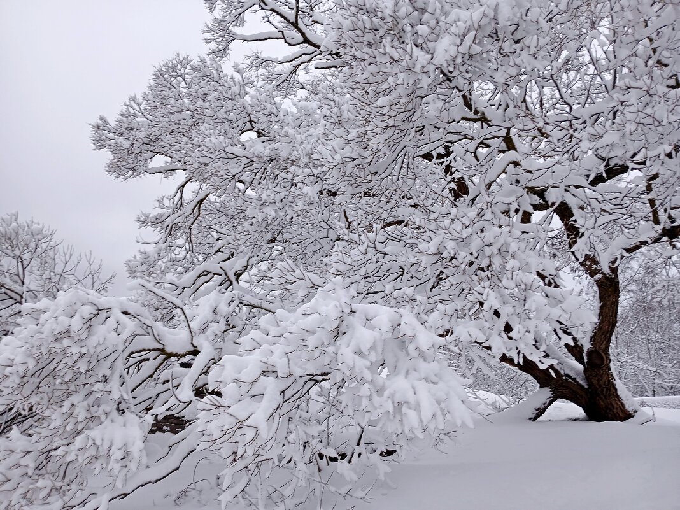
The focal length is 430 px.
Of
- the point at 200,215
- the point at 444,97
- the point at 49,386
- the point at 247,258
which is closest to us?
the point at 49,386

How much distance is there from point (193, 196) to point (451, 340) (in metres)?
6.49

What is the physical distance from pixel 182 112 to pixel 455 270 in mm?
5748

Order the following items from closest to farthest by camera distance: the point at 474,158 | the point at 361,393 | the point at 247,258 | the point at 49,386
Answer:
the point at 361,393
the point at 49,386
the point at 474,158
the point at 247,258

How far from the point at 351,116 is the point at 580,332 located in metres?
3.19

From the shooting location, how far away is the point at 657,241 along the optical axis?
200 inches

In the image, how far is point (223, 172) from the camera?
6.13 metres

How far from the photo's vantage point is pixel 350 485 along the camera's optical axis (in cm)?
448

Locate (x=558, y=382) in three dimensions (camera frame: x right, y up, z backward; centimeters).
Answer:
(311, -181, -608)

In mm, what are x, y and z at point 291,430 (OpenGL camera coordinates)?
(-385, -1390, -3381)

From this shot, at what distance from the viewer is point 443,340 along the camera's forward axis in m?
3.06

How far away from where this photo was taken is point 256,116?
6742mm

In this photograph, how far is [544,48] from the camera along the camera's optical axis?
383cm

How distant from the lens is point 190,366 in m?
5.36

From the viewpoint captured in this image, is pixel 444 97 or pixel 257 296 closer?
pixel 444 97

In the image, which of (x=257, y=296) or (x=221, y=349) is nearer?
(x=221, y=349)

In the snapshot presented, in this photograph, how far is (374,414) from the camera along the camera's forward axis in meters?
2.73

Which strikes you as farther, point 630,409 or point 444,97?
point 630,409

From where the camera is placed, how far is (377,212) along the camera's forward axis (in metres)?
5.05

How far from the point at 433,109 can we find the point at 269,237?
3.25 meters

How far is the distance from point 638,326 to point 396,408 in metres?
20.0

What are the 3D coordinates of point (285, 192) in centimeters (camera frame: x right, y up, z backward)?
(-76, 87, -595)

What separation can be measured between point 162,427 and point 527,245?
7.21 m
